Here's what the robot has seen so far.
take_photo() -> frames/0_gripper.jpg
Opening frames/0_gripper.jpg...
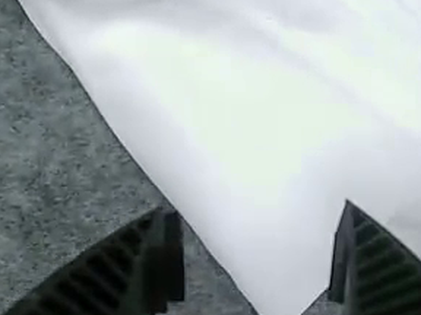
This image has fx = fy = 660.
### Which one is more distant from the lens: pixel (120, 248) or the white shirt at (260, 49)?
white shirt at (260, 49)

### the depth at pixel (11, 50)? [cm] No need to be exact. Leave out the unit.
20

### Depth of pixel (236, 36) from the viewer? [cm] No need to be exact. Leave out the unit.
20

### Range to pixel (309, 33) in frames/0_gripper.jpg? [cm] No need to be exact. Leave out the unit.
20

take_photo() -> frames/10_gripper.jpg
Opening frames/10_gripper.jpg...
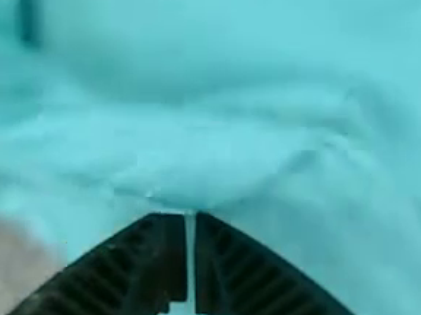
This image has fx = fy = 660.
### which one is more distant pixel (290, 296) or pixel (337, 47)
pixel (337, 47)

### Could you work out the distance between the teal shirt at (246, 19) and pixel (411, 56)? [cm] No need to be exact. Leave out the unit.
4

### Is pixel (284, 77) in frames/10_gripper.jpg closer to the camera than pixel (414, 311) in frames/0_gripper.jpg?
no

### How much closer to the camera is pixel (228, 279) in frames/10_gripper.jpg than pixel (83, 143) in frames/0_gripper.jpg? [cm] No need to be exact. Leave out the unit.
10

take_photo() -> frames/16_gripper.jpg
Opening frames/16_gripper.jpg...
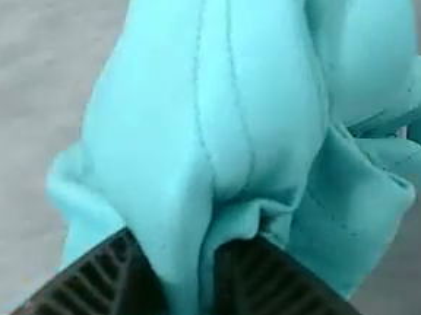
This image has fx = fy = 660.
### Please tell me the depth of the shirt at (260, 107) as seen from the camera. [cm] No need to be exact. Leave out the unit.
11

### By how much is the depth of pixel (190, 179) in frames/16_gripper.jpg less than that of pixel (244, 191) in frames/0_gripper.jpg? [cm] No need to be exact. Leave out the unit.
10

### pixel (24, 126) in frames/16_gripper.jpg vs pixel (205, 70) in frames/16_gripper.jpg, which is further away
pixel (24, 126) in frames/16_gripper.jpg

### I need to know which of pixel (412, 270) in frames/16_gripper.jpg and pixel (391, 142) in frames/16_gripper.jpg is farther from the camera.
pixel (412, 270) in frames/16_gripper.jpg

